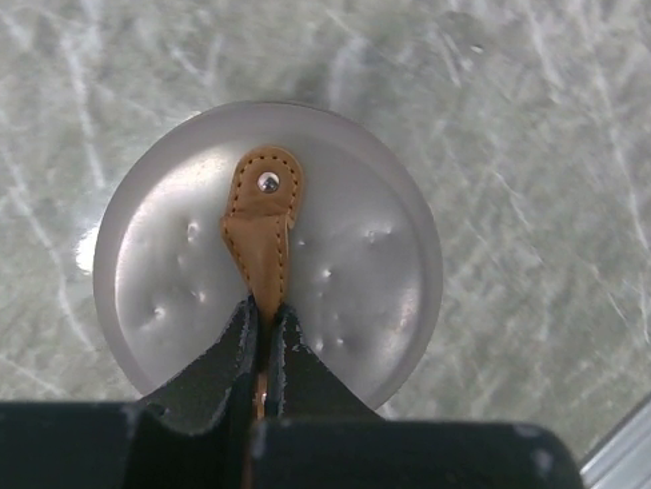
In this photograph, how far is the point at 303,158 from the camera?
0.15 metres

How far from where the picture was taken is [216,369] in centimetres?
9.4

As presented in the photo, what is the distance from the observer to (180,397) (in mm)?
80

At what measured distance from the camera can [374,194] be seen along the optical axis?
0.15 metres

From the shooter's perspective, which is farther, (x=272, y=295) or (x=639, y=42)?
(x=639, y=42)

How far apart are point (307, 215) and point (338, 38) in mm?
181

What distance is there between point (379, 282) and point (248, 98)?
17.7cm

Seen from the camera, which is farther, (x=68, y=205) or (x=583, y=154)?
(x=583, y=154)

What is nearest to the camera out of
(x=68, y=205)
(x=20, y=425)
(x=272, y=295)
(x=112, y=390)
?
(x=20, y=425)

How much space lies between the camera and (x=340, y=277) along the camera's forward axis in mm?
154

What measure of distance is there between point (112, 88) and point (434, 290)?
217 mm

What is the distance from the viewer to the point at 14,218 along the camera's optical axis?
0.29 m

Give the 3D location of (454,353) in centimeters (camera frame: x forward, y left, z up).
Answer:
(34.5, -8.4, -7.1)

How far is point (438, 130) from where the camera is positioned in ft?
1.03

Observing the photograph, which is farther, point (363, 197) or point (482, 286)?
point (482, 286)

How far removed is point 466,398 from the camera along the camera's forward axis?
13.93 inches

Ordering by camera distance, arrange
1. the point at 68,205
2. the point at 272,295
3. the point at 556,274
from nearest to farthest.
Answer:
1. the point at 272,295
2. the point at 68,205
3. the point at 556,274

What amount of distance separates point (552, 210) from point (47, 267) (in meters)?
0.31

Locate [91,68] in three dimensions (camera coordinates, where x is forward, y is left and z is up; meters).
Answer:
(0.279, 0.128, 0.096)

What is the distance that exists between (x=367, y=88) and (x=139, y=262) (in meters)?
0.20

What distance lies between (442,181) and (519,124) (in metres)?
0.06

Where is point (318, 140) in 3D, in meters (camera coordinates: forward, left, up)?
(0.151, 0.002, 0.030)

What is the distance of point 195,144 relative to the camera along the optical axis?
0.485ft
